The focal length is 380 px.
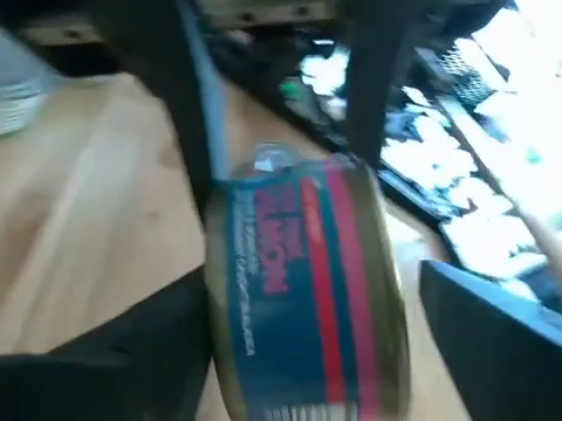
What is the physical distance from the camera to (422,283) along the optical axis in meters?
0.105

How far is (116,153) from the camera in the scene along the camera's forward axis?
0.811ft

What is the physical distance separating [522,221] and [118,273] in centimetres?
30.1

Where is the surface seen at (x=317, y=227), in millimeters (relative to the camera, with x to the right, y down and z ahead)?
(8, 4, 85)

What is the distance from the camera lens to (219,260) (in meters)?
0.088

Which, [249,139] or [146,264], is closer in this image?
[146,264]

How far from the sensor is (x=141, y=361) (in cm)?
6.1

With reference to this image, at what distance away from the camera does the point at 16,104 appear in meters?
0.185

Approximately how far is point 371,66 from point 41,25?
3.99 inches

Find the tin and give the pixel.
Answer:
(301, 275)

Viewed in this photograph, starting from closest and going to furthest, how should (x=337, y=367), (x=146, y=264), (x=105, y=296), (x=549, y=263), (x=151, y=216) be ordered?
1. (x=337, y=367)
2. (x=105, y=296)
3. (x=146, y=264)
4. (x=151, y=216)
5. (x=549, y=263)

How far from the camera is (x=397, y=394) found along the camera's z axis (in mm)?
82

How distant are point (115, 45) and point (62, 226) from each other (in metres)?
0.119

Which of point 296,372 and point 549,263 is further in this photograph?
point 549,263

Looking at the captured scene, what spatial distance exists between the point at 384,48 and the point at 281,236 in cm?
6.7

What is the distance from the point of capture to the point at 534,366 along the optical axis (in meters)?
0.062

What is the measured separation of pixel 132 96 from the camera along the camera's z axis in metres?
0.295

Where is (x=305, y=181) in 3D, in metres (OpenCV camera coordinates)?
(0.006, -0.007, 0.095)
